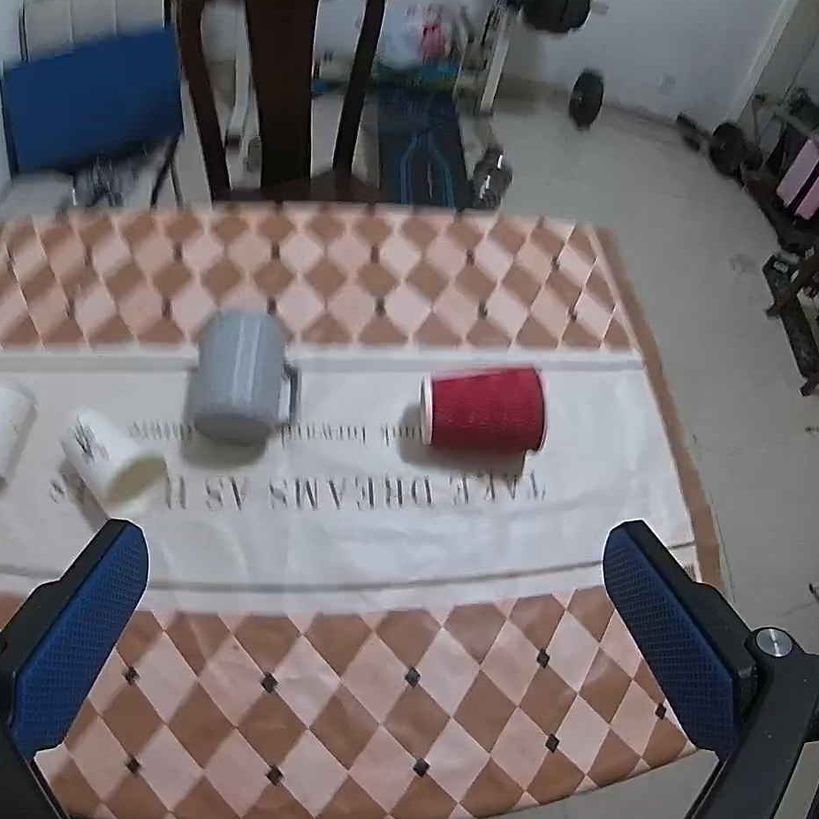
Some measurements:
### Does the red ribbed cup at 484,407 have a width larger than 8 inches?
no

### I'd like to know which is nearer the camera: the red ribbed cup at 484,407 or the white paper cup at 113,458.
The white paper cup is nearer.

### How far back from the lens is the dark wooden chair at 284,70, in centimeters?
The depth is 99.1 centimeters.

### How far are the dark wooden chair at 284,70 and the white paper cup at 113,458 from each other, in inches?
Somewhere around 35.4 inches.

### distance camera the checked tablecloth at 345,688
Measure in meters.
The checked tablecloth at 345,688 sits about 0.398 meters away.

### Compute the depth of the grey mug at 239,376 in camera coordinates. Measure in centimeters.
Roughly 46.1 centimeters.

